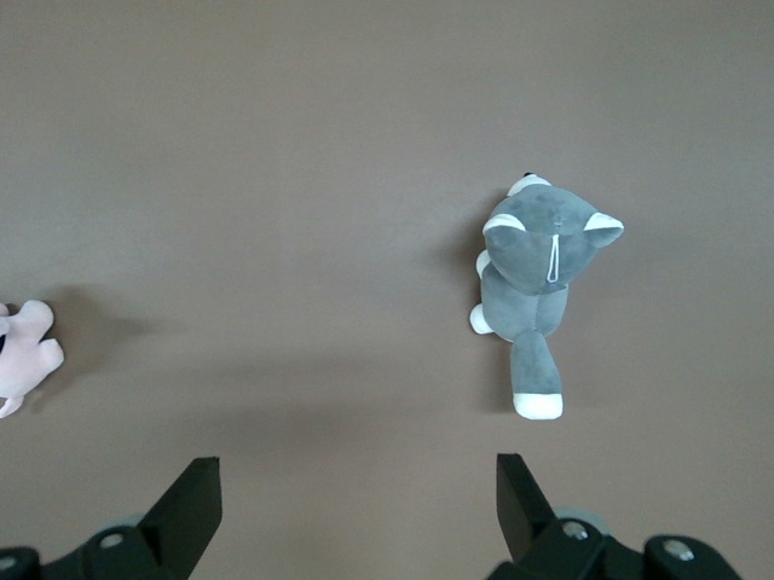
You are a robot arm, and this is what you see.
Euclidean distance to the plush seen at 544,235 from fingertips (centimetres):
36
